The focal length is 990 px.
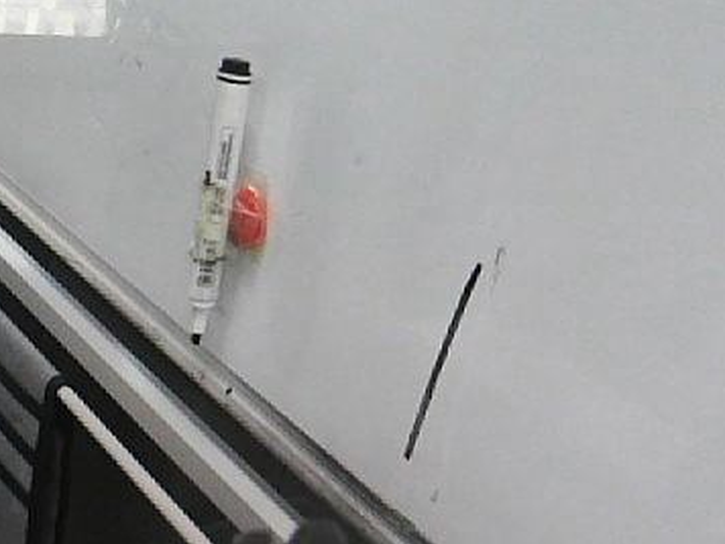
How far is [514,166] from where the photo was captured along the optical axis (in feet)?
1.14

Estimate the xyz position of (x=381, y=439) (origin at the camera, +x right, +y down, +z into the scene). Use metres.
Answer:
(0.008, 0.068, 0.407)

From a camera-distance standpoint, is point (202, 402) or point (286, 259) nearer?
point (286, 259)

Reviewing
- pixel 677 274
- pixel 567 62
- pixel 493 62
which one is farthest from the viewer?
pixel 493 62

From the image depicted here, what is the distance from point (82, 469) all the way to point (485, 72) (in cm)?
42.7

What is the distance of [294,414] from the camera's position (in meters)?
0.45

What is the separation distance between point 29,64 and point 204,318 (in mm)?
240

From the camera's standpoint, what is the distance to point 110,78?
545 mm

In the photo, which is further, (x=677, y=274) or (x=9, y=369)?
(x=9, y=369)

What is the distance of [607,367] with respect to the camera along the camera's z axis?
325mm

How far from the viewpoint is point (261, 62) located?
445mm

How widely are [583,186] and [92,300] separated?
361 millimetres

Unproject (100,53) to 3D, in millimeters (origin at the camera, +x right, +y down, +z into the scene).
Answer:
(-145, -121, 553)

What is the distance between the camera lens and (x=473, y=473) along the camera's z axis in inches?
14.61

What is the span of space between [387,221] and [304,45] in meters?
0.09

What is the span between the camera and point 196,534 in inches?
20.74

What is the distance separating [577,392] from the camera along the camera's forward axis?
1.097 ft

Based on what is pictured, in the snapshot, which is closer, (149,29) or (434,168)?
(434,168)

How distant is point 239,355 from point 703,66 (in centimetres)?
25.9

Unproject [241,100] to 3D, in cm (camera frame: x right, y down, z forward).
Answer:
(-5.2, -7.4, 43.2)

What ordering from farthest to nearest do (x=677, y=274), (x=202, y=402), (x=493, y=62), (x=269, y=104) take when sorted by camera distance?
(x=202, y=402) > (x=269, y=104) > (x=493, y=62) > (x=677, y=274)

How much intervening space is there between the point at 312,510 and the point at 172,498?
0.13 meters

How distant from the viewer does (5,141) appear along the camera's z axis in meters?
0.66
